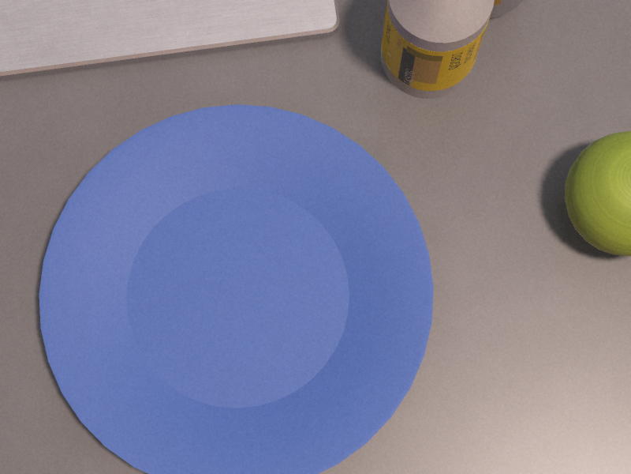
[request] Camera distance of pixel (175, 54)? Answer in a sentence.
[reply] Its depth is about 78.9 centimetres.
[request] Between the plate at (236, 295) and pixel (250, 366), what's the distance? Tell me briefly.
[reply] Somewhere around 4.6 centimetres.
[request] Determine whether the plate at (236, 295) is positioned at a distance of less than 180 centimetres from the camera. True or false?
[reply] True.
